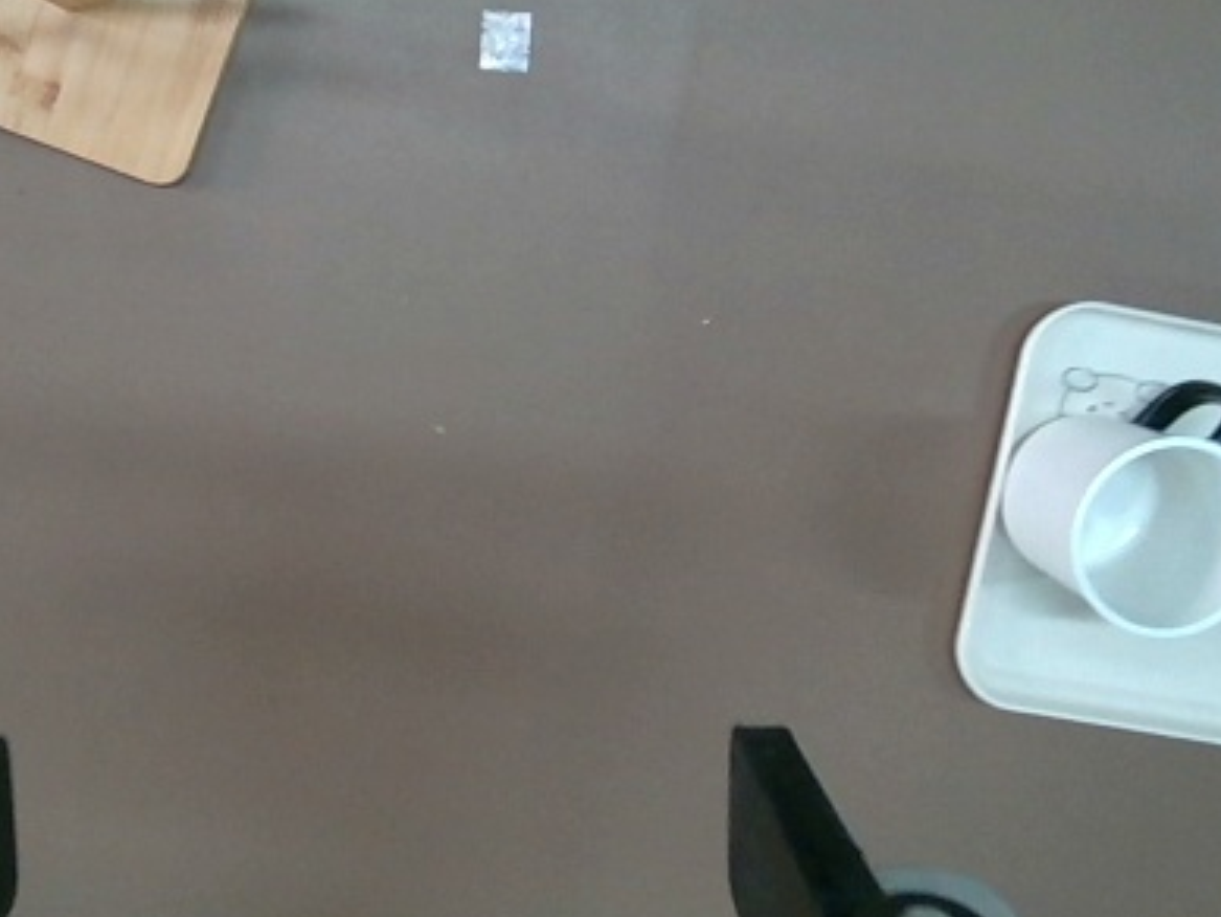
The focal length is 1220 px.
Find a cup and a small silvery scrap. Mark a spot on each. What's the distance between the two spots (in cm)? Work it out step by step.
Cup: at (1147, 519), depth ≈ 63.9 cm
Small silvery scrap: at (503, 32), depth ≈ 60.8 cm
Offset in the image plane ≈ 42.4 cm
Depth offset = 63.9 − 60.8 = 3.1 cm
Distance = √(offset in the image plane² + depth offset²) = √(42.4² + 3.1²) = 42.5 cm
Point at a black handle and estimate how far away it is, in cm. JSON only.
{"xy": [1181, 397], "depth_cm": 61.0}
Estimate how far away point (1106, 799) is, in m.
0.66
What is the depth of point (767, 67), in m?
0.61
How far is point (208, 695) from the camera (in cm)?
63.0
